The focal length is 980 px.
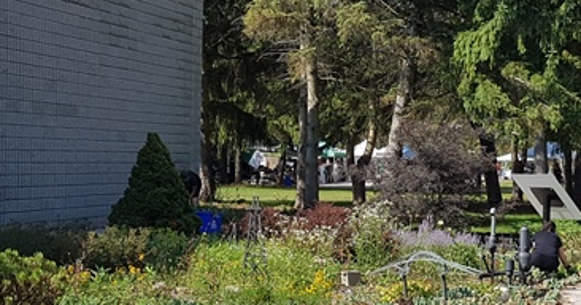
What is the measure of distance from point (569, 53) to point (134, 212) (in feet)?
43.2

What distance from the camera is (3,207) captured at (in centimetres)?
1691

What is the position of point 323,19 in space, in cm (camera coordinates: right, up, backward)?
(86, 350, -2594)

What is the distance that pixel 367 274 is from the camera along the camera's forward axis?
13427 mm

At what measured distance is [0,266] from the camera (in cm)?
849

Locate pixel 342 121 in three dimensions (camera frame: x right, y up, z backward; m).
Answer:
(2.33, 1.40, -44.29)

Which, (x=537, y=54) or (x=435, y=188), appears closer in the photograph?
(x=435, y=188)

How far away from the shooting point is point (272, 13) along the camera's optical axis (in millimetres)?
24956

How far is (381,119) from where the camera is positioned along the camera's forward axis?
113 ft

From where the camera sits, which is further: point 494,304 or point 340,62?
point 340,62

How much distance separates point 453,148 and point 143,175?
6.21 meters

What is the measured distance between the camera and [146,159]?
17240 millimetres

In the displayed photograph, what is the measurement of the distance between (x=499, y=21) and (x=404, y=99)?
4112 millimetres

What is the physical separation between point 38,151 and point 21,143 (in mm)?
548

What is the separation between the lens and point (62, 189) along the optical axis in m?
18.6

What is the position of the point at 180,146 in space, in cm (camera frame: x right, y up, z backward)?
(-259, 13, -2303)

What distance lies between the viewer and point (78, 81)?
755 inches

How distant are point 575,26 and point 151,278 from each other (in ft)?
50.5

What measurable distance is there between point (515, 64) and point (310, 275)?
1351cm

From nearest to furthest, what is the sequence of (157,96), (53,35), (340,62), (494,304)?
(494,304) < (53,35) < (157,96) < (340,62)

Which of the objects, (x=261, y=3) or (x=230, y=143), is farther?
(x=230, y=143)

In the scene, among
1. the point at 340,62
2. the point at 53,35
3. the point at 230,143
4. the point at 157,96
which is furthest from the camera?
the point at 230,143

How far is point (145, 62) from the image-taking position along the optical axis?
21646mm
